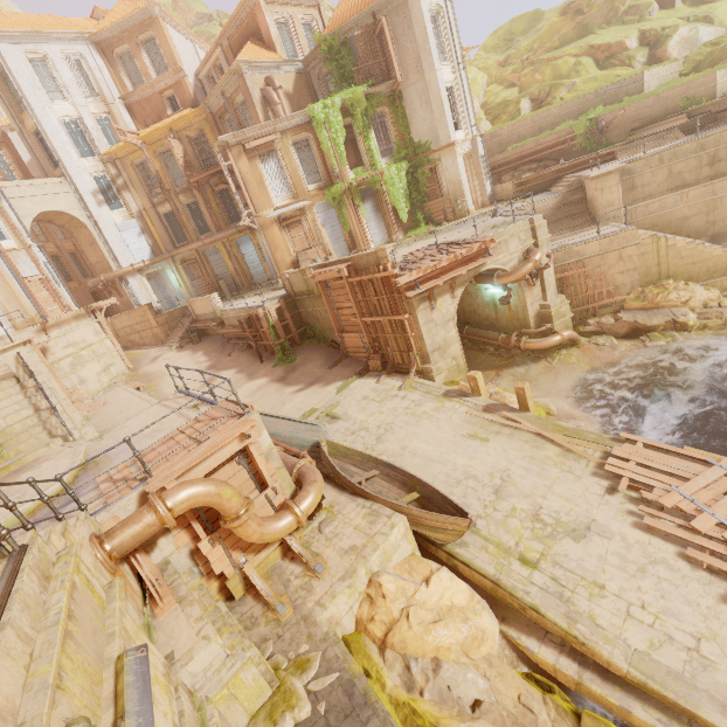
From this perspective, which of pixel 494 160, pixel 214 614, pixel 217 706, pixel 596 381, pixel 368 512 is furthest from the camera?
pixel 494 160

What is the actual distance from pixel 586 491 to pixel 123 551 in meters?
10.5

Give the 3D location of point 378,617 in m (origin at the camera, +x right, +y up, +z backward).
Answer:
(0.29, -5.19, -7.69)

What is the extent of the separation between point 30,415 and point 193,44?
115 feet

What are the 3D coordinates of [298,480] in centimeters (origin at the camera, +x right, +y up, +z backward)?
(-169, -305, -973)

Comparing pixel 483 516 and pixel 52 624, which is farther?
pixel 483 516

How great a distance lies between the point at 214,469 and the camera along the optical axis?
8.01m

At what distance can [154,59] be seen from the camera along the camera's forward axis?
28.1 metres

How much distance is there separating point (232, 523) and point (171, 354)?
2264cm

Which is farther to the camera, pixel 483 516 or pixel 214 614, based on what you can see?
pixel 483 516

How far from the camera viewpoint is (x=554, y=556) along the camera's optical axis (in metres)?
8.62

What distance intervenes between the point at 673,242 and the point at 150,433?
22.0 meters

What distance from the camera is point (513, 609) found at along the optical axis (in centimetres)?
841

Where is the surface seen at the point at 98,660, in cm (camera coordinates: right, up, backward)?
(-268, -301, -379)

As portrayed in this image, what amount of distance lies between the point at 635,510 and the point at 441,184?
72.1ft

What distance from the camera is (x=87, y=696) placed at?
333 centimetres

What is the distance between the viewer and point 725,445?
11863mm

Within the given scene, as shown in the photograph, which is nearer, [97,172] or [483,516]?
[483,516]

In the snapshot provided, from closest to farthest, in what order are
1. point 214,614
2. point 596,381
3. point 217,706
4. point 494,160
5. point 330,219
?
point 217,706
point 214,614
point 596,381
point 330,219
point 494,160

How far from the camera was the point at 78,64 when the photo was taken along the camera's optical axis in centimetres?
2729

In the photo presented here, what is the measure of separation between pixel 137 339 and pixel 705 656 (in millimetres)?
36011

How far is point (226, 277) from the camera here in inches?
1262

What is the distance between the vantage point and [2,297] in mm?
22004
